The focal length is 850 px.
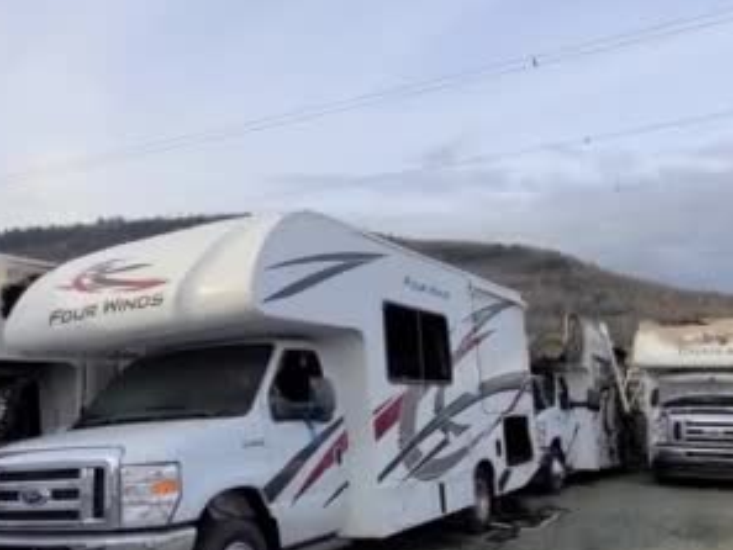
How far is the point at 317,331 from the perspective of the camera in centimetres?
767

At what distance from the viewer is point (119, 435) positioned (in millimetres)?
6165

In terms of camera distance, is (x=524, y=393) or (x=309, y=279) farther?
(x=524, y=393)

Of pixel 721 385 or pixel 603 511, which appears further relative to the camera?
pixel 721 385

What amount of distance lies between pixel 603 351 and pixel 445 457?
33.0ft

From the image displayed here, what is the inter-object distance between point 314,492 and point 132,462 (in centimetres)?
200

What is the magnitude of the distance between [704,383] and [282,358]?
11.5 m

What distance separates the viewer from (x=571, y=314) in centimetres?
1763

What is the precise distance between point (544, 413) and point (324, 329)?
303 inches

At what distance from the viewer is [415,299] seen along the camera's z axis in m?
9.18

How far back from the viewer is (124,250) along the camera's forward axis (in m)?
8.22

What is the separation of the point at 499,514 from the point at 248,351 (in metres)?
5.85

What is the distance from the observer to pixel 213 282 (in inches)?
271

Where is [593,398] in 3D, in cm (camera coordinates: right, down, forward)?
(451, 247, 1693)

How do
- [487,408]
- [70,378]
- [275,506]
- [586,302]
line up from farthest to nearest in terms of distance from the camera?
1. [586,302]
2. [487,408]
3. [70,378]
4. [275,506]

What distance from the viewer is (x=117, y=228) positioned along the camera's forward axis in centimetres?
7305

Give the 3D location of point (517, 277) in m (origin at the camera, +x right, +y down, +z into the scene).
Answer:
(12.80, 0.27, 72.70)

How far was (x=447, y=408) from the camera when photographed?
9.51 meters

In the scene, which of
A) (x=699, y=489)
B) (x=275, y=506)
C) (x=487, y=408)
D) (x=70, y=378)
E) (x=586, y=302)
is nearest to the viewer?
(x=275, y=506)

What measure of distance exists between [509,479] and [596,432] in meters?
6.29

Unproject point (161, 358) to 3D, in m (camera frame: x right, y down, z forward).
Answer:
(-1.84, 0.76, 7.64)

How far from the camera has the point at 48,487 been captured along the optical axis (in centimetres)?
583

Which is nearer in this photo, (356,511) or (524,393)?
(356,511)
